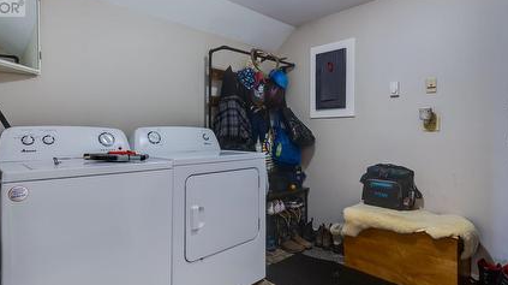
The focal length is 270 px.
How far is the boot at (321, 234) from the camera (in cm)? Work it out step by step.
Edge pixels: (322, 223), (322, 247)
Actual span ≈ 23.4 cm
Span in the image = 247 - 223 = 24 px
Depth = focal length × actual span / span in the image = 270 × 23.4 / 24 = 263.2 cm
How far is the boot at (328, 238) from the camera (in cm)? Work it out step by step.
Edge pixels: (326, 225), (327, 249)
Actual span ≈ 22.6 cm
Span in the image = √((327 - 326)² + (249 - 225)²) = 24 px
Depth = focal length × actual span / span in the image = 270 × 22.6 / 24 = 254.2 cm
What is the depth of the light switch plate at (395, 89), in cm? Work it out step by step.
Edge pixels: (394, 81), (394, 98)
Actual span ≈ 14.0 cm
Span in the image = 98 - 81 = 17 px
Depth = focal length × actual span / span in the image = 270 × 14.0 / 17 = 222.4 cm
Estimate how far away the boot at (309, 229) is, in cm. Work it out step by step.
Edge pixels: (306, 219), (311, 242)
Actual span ≈ 24.2 cm
Span in the image = √((311 - 306)² + (242 - 219)²) = 24 px
Depth = focal length × actual span / span in the image = 270 × 24.2 / 24 = 272.2 cm
